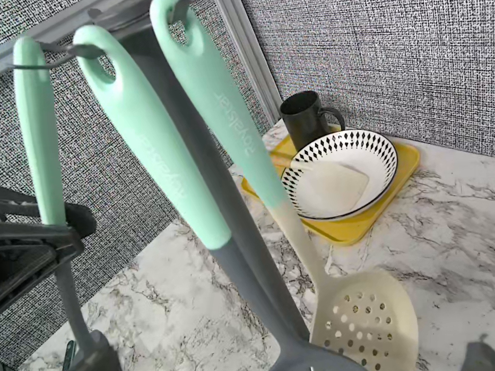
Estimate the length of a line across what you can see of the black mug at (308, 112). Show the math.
True span: about 10.2 cm
Edge pixels: (298, 92), (321, 136)
Span in pixels = sqrt((321 - 298)^2 + (136 - 92)^2) = 50 px
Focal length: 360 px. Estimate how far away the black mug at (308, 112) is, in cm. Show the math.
Depth = focal length * true span / span in pixels = 360 * 10.2 / 50 = 73.4 cm
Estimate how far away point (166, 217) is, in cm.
82.9
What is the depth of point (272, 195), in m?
0.195
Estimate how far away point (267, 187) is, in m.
0.190
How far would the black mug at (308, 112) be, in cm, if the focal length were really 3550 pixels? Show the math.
Depth = focal length * true span / span in pixels = 3550 * 10.2 / 50 = 724.2 cm
